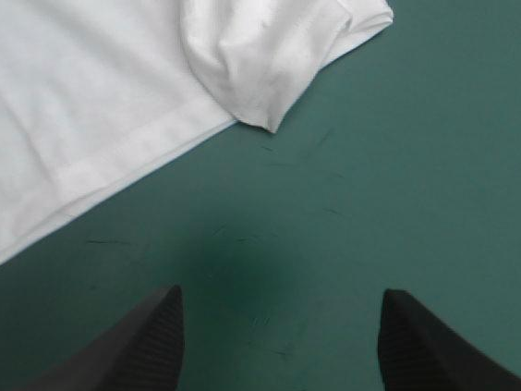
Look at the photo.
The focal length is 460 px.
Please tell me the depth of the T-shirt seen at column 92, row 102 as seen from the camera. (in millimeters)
About 259 mm.
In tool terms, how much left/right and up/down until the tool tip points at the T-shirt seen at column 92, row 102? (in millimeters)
106 mm left and 33 mm up to line up with the T-shirt seen at column 92, row 102.
